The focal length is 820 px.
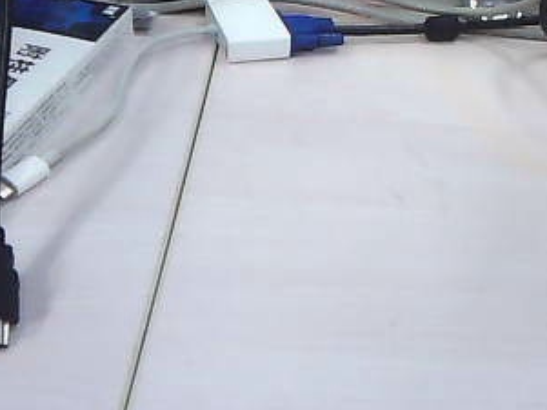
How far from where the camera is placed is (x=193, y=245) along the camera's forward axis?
0.343m

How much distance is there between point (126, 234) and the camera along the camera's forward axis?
1.139 feet

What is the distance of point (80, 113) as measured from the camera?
41.3 cm

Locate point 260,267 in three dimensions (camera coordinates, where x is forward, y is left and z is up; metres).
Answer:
(0.335, 0.005, -0.025)

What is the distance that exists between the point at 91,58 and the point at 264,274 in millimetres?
167

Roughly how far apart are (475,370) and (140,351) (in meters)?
0.119

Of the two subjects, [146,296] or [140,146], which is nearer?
[146,296]

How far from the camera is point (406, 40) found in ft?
1.701

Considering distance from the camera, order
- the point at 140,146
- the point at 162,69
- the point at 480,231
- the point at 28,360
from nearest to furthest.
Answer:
the point at 28,360 → the point at 480,231 → the point at 140,146 → the point at 162,69

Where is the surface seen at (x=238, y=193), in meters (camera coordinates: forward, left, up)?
(0.375, 0.015, 0.005)

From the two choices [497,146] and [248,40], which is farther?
[248,40]

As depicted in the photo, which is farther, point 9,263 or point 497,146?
point 497,146

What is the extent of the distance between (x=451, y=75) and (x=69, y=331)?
0.929 feet

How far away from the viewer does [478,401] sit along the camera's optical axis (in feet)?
0.937

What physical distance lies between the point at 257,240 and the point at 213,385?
7.9cm

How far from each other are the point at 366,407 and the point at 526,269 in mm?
106

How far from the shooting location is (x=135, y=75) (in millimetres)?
456

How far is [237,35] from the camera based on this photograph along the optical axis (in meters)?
0.478

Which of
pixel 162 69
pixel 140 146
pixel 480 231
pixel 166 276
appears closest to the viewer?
pixel 166 276

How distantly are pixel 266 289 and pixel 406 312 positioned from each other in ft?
0.181

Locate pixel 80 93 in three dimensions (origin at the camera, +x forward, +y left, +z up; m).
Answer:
(0.419, 0.096, 0.056)

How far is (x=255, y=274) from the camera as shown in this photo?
33.2cm

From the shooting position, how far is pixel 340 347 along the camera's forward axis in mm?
302
